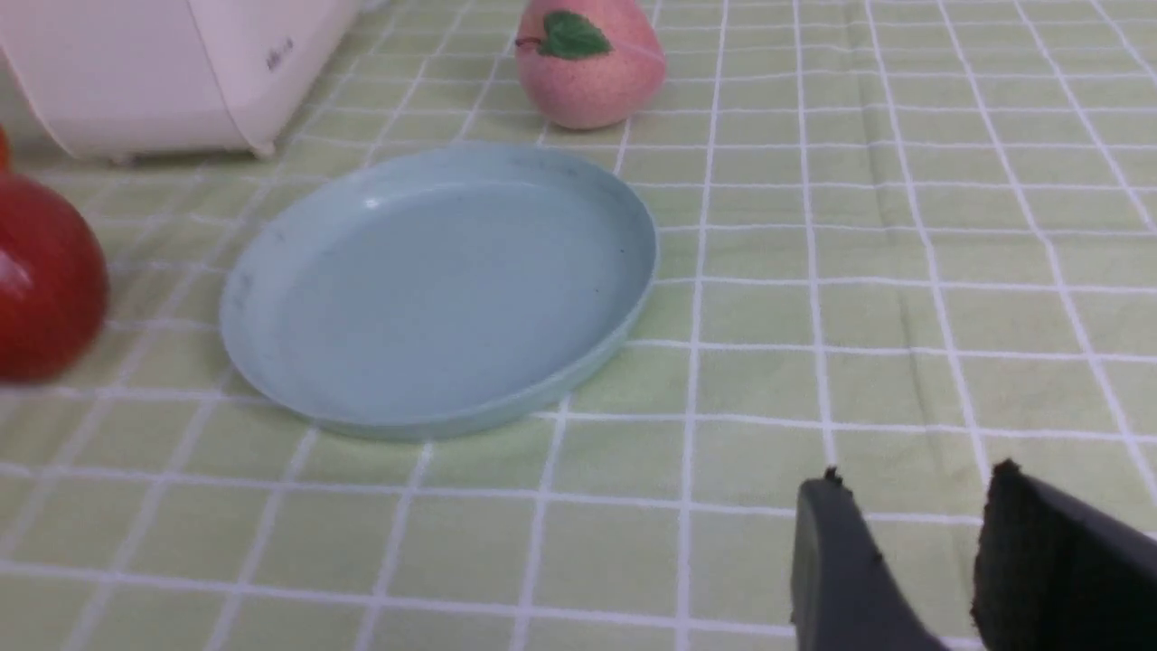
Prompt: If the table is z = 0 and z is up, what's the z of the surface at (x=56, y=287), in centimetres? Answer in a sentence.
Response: Relative to the table, the height of the surface at (x=56, y=287) is 4.2 centimeters.

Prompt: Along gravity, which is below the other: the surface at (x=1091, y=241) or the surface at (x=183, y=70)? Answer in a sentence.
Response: The one that's lower is the surface at (x=1091, y=241).

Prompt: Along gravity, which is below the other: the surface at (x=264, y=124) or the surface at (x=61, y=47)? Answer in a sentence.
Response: Of the surface at (x=264, y=124) and the surface at (x=61, y=47), the surface at (x=264, y=124) is lower.

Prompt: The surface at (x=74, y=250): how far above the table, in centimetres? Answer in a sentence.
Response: Measured up from the table, the surface at (x=74, y=250) is at 4.7 centimeters.

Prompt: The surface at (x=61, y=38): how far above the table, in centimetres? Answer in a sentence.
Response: Measured up from the table, the surface at (x=61, y=38) is at 9.0 centimeters.

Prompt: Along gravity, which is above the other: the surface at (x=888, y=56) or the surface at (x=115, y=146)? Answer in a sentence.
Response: Of the surface at (x=888, y=56) and the surface at (x=115, y=146), the surface at (x=115, y=146) is higher.

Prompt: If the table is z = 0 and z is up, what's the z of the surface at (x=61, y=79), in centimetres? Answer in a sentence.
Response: Measured up from the table, the surface at (x=61, y=79) is at 7.0 centimeters.

